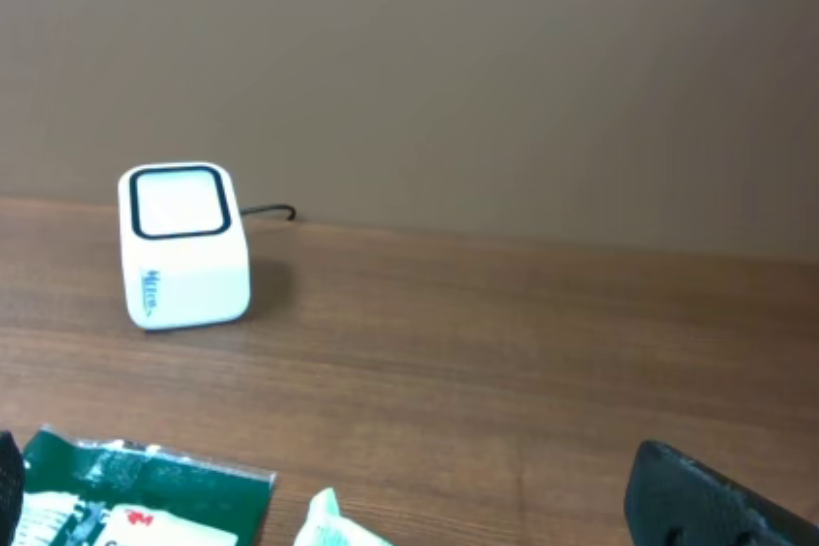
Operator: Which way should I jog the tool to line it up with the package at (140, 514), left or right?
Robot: left
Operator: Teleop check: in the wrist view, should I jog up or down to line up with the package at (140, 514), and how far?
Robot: down by 17.0 cm
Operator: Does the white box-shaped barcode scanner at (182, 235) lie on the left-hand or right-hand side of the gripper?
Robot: left
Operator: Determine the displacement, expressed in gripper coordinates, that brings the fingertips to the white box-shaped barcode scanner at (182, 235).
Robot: left by 10.5 cm, down by 11.3 cm, forward by 34.0 cm
